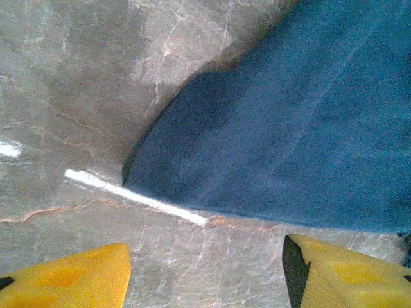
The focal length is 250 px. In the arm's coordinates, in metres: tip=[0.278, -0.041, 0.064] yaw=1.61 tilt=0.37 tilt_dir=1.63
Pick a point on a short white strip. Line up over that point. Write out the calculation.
Short white strip: pixel (136, 196)
Spot straight below the gripper: (173, 185)
Offset right in the picture: about -0.020 m
Offset up in the picture: about -0.006 m
Picture right, in the arm's axes = (cos(yaw), sin(yaw)) = (cos(1.61), sin(1.61)) = (-0.039, 0.999)
Picture up, in the arm's axes = (-sin(yaw), cos(yaw)) = (-0.999, -0.039)
Move = offset right * picture right + offset up * picture up = -0.020 * (-0.039, 0.999) + (-0.006) * (-0.999, -0.039) = (0.007, -0.020) m
Goal = tip + move = (0.278, -0.041) + (0.007, -0.020) = (0.285, -0.061) m
Length of the move = sqrt(0.007^2 + (-0.020)^2) = 0.021 m
Already lined up (within 0.02 m)? 0.021 >= 0.02, so no
